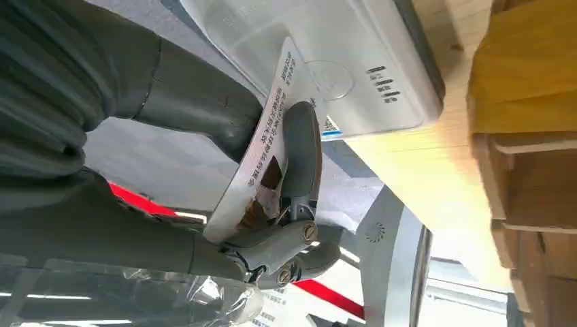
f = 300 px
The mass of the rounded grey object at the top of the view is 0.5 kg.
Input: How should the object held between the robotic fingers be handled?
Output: It should be gripped gently but securely so that it is neither bent nor dropped.
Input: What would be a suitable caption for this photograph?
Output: A dark robotic hand grips a flat, printed white card beside a table.
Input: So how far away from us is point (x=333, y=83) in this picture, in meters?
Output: 0.142 meters
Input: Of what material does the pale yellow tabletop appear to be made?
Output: Wood, or a wood-effect laminate
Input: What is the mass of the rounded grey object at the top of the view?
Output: The mass of the rounded grey object is 0.5 kg.
